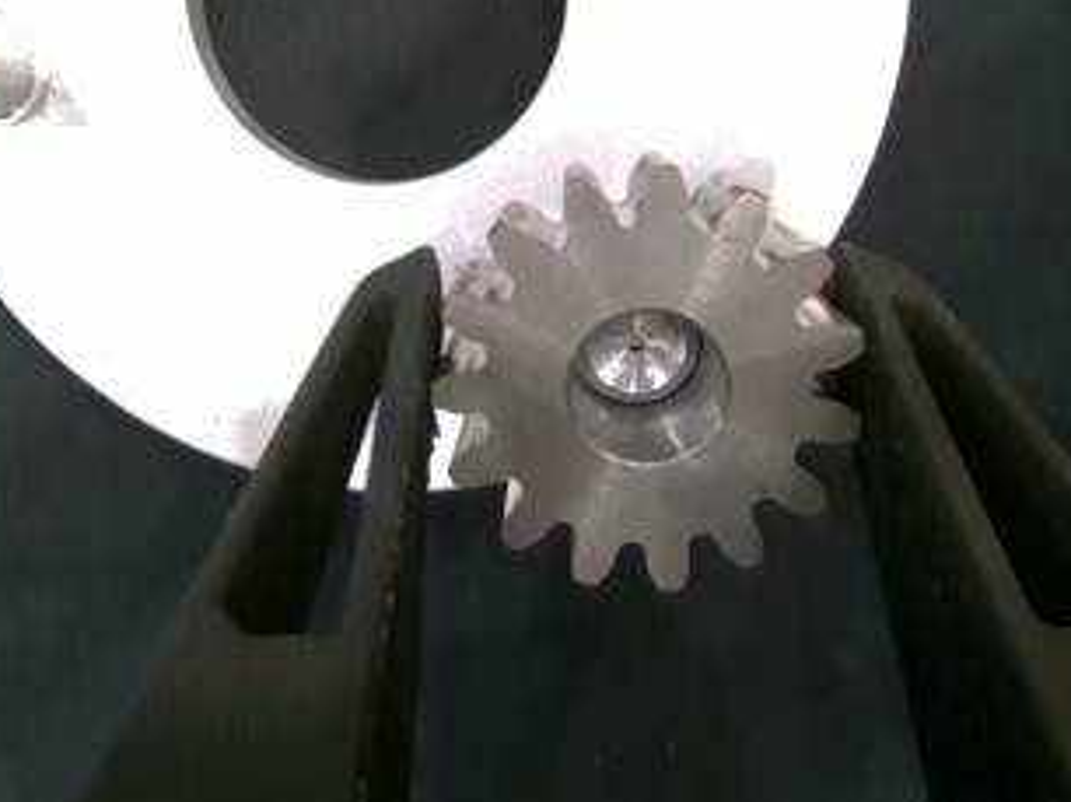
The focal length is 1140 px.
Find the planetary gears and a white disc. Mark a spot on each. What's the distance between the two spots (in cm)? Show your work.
Planetary gears: pixel (645, 379), depth: about 11.4 cm
White disc: pixel (96, 197), depth: about 15.9 cm
Gap across the image: about 7.6 cm
Depth gap = 15.9 - 11.4 = 4.5 cm
Total distance = sqrt(gap across the image^2 + depth gap^2) = sqrt(7.6^2 + 4.5^2) = 8.8 cm
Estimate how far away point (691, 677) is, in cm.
17.4
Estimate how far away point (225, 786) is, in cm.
6.7
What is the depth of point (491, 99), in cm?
16.0
